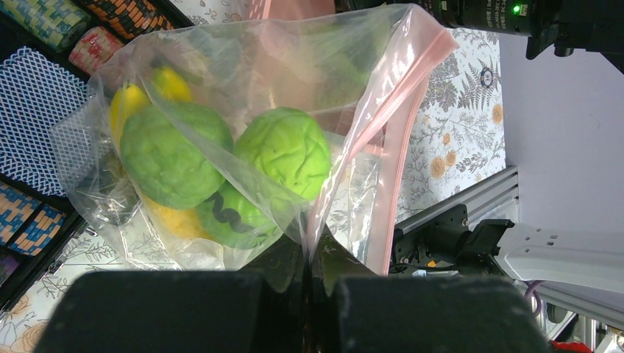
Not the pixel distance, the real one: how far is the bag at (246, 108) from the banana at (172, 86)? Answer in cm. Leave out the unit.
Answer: 4.9
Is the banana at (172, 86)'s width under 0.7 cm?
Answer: No.
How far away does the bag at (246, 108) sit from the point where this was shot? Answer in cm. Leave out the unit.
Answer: 20.6
